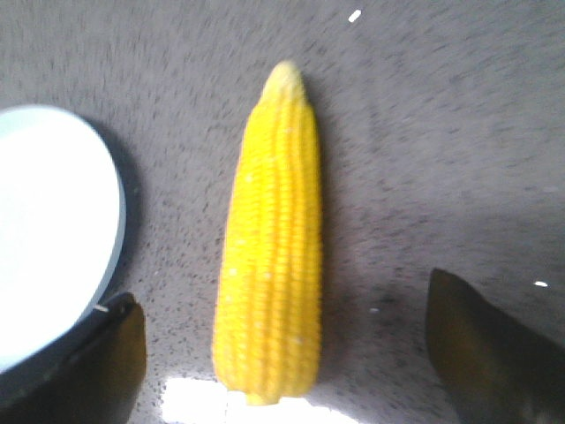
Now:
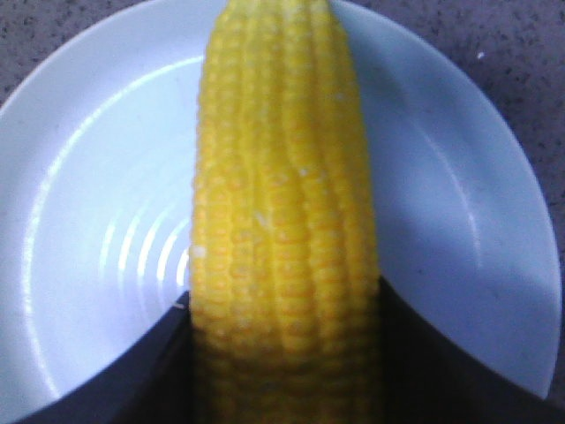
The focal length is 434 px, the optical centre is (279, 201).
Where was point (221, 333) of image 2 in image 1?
moved
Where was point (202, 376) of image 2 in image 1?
on the gripper
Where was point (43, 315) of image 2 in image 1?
out of view
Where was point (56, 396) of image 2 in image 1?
out of view
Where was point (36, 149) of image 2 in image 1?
out of view
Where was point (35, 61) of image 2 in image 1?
out of view
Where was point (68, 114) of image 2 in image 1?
out of view
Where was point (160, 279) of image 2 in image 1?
out of view
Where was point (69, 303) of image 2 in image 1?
out of view
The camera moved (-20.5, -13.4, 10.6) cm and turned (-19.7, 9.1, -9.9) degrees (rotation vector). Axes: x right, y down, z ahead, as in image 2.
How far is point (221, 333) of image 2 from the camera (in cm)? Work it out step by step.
Same point in image 1: it moved, so can't triangulate
Depth ≈ 8.9 cm
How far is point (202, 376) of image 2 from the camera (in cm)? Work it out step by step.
Same point in image 1: it moves with the camera, so can't triangulate
Depth ≈ 7.4 cm
